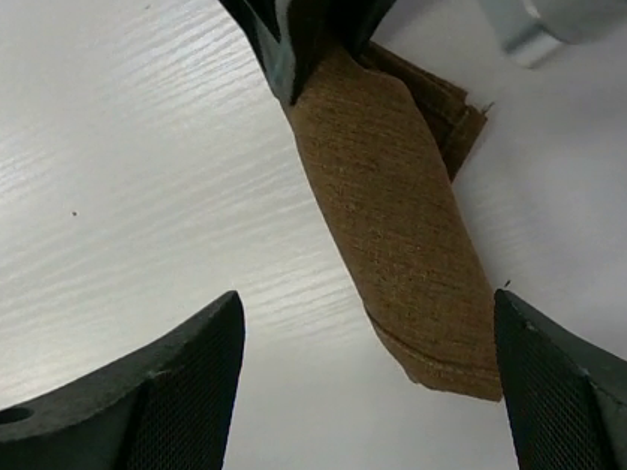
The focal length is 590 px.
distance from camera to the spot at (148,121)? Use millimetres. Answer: 260 mm
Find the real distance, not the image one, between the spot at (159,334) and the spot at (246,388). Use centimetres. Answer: 4.6 cm
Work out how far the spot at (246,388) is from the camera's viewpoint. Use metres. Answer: 0.263 m
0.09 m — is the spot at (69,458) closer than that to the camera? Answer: Yep
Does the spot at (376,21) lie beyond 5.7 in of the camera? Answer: Yep
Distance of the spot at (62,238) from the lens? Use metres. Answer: 0.278 m
